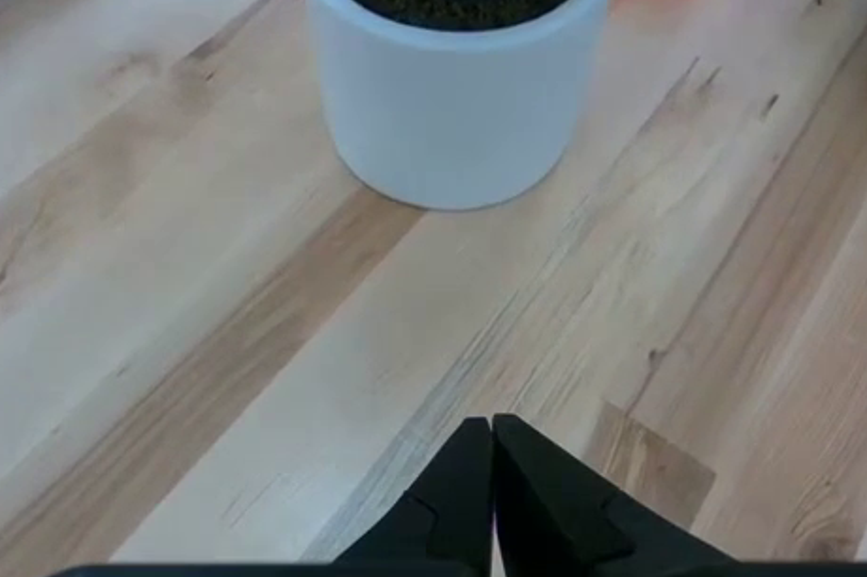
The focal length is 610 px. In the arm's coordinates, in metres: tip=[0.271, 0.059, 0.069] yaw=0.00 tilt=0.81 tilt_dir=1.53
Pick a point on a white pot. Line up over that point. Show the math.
White pot: at (455, 85)
Spot straight below the gripper: (455, 521)
Error right in the image ≈ -0.003 m
Error up in the image ≈ 0.112 m
Image right, in the arm's axes = (cos(yaw), sin(yaw)) = (cos(0.00), sin(0.00)) = (1.000, 0.000)
Image up, in the arm's axes = (-sin(yaw), cos(yaw)) = (0.000, 1.000)
Move = error right × image right + error up × image up = -0.003 × (1.000, 0.000) + 0.112 × (0.000, 1.000) = (-0.003, 0.112) m
New position = tip + move = (0.271, 0.059) + (-0.003, 0.112) = (0.268, 0.171) m
Length of the move = √((-0.003)² + 0.112²) = 0.112 m
Lined up already (within 0.02 m)? 0.112 ≥ 0.02, so no
